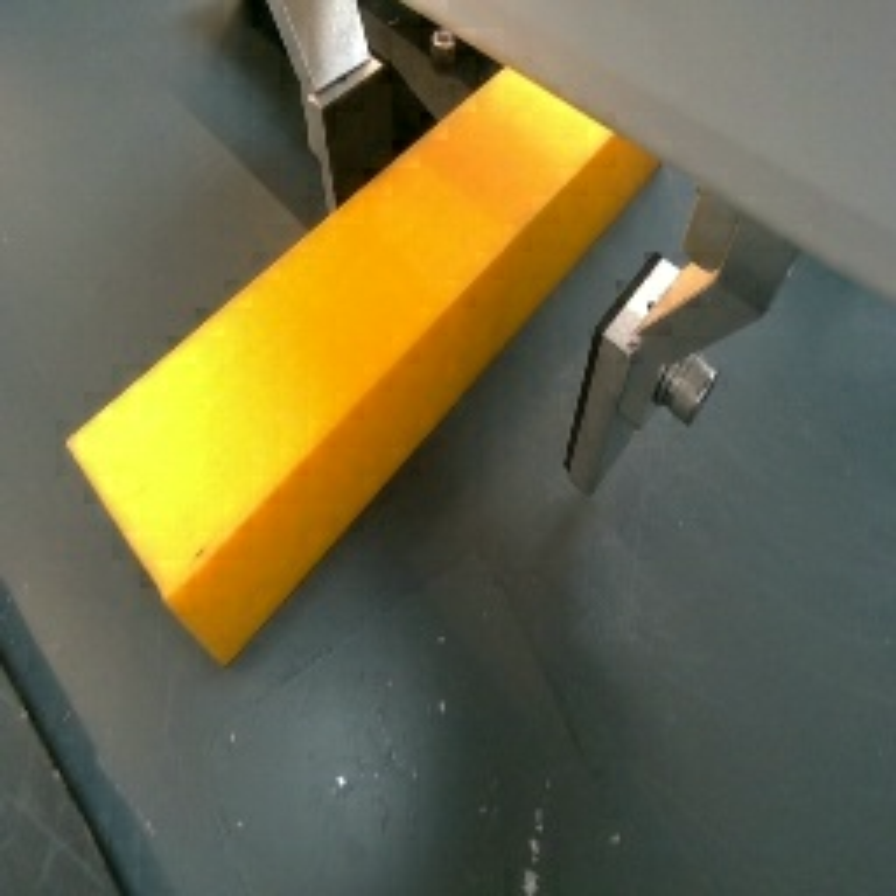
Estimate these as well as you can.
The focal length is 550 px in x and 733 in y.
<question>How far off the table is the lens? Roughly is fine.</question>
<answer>It's 0.13 m up.</answer>
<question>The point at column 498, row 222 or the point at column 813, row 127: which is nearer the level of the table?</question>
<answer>The point at column 498, row 222 is lower.</answer>
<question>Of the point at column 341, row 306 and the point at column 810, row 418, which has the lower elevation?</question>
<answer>It's the point at column 810, row 418.</answer>
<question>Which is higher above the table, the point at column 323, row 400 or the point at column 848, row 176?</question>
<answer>It's the point at column 848, row 176.</answer>
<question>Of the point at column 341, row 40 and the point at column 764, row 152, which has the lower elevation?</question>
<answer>The point at column 341, row 40 is lower.</answer>
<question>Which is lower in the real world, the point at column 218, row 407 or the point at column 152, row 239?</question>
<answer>It's the point at column 152, row 239.</answer>
